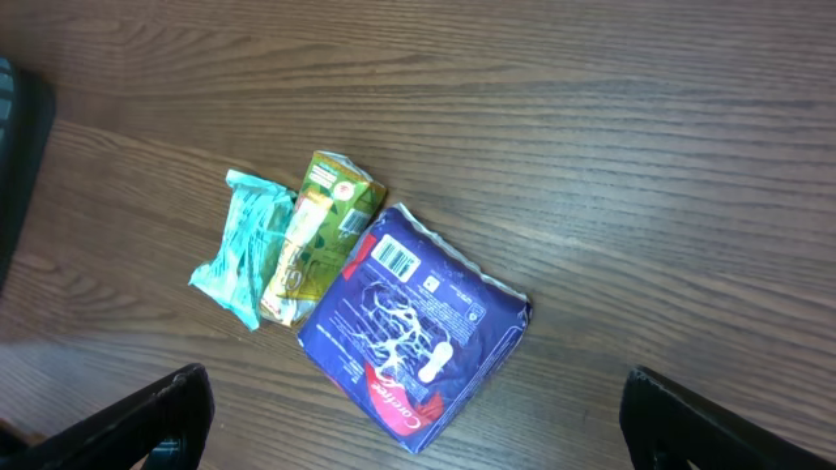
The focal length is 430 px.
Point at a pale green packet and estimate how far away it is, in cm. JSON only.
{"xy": [230, 278], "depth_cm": 35.7}
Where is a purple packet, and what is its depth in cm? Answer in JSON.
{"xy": [416, 325], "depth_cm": 27.9}
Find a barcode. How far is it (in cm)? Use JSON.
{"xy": [389, 253], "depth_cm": 29.2}
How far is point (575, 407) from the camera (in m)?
0.30
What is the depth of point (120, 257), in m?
0.45
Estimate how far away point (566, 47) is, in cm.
31.7
